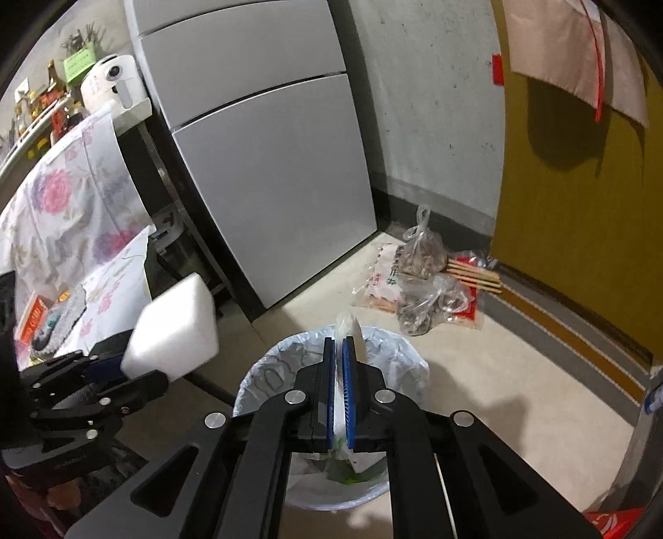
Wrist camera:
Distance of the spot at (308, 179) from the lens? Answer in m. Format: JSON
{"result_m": 0.665}

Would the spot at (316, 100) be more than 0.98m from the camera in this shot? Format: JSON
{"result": false}

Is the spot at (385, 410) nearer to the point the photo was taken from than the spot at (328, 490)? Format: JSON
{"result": true}

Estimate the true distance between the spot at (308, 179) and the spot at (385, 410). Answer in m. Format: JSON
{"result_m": 0.683}

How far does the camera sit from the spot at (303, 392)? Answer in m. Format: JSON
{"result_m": 0.079}

